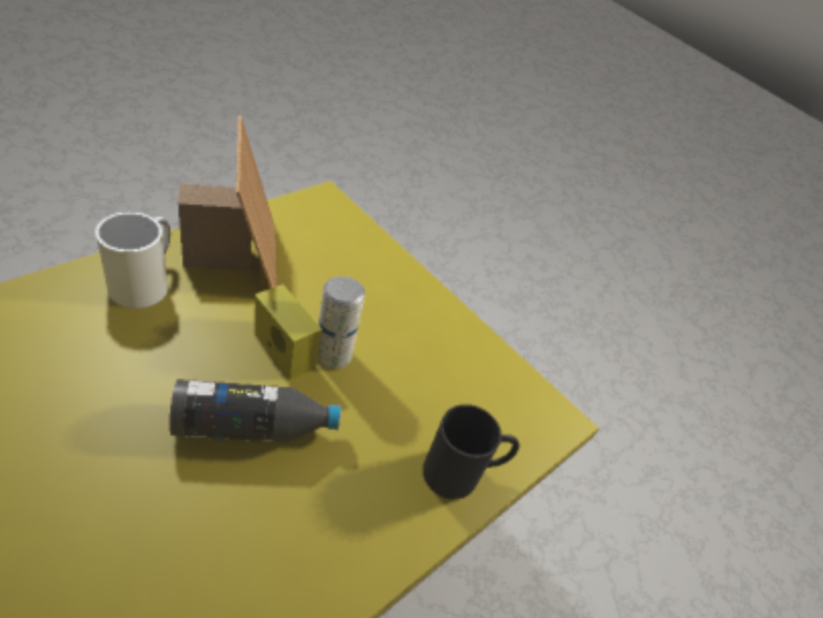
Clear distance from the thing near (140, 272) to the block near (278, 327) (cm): 14.0
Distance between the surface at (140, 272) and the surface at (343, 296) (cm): 27.7
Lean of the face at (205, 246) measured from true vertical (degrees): 0
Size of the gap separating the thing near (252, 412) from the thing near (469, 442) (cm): 11.5
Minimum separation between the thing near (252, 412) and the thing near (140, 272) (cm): 17.0
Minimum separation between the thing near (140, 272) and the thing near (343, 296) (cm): 22.7
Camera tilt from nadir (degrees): 46
